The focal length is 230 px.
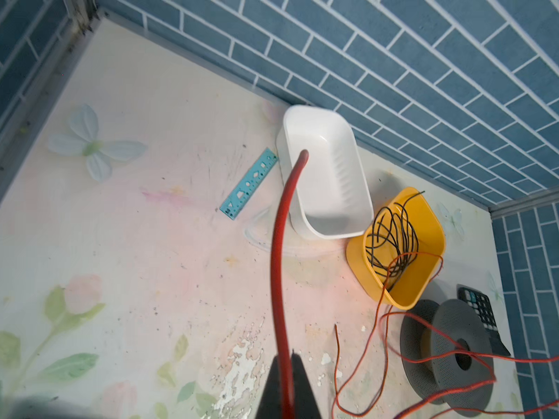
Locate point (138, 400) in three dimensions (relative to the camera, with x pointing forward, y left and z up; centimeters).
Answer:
(28.3, 17.8, -22.5)

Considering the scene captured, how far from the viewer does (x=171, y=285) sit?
33.9cm

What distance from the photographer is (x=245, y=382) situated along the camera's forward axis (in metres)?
0.335

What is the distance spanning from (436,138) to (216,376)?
0.673 meters

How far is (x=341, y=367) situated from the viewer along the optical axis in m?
0.400

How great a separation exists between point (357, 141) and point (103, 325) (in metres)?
0.618

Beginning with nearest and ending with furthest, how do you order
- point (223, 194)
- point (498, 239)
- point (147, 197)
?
point (147, 197), point (223, 194), point (498, 239)

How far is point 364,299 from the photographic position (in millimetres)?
464

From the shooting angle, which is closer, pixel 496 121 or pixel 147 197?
pixel 147 197

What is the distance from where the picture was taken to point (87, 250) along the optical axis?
315 millimetres

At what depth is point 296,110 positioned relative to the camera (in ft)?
1.518

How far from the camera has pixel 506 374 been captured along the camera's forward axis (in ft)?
1.892

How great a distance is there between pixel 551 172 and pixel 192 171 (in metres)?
0.911

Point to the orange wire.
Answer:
(276, 254)

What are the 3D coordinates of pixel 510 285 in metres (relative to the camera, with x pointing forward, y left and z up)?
(0.720, -0.744, -0.229)

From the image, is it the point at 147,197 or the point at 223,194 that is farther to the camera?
the point at 223,194

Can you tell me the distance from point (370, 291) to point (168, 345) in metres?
0.358

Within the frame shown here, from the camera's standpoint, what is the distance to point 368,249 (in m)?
0.503
